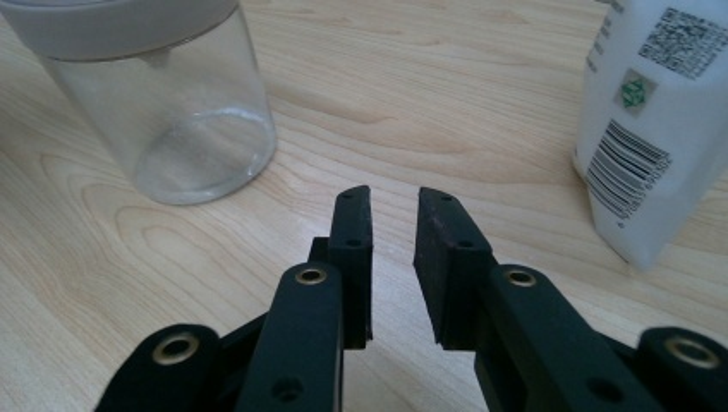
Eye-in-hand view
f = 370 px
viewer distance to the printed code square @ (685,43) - 11cm.
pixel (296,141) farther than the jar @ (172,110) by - 7cm.
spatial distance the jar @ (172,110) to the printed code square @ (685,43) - 17cm.
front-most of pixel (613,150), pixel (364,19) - Pixel (613,150).
